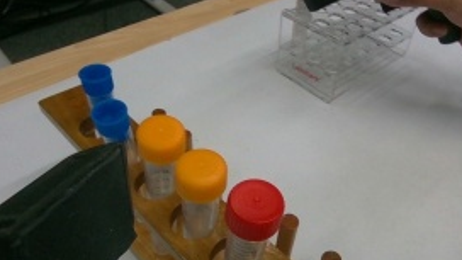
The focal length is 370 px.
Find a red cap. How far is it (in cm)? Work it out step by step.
Location: (255, 203)
Endpoints: (248, 240), (260, 180)
Size in the image = sqrt((260 - 248)^2 + (240 - 180)^2) = 61 px
Physical size ≈ 2.2 cm
Distance = focal length * physical size / size in the image = 370 * 2.2 / 61 = 13.3 cm
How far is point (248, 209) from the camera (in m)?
0.128
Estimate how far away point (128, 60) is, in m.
0.418
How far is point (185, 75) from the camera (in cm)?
40.5
